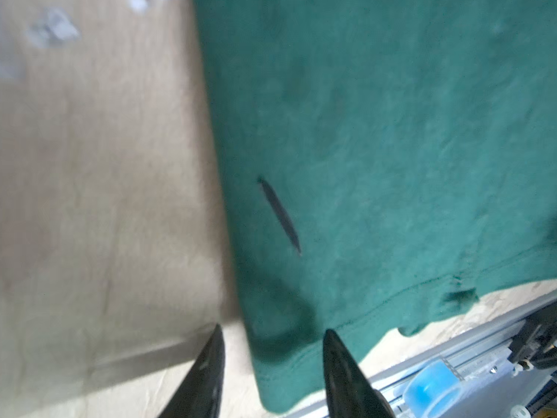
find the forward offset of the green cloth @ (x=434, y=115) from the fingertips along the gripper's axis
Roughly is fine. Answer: I'd say 0.02 metres.
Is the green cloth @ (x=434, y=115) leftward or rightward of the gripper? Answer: For the green cloth @ (x=434, y=115), it's right.
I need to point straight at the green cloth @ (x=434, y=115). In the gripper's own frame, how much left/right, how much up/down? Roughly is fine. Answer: The gripper should go 0.05 metres right and 0.07 metres up.
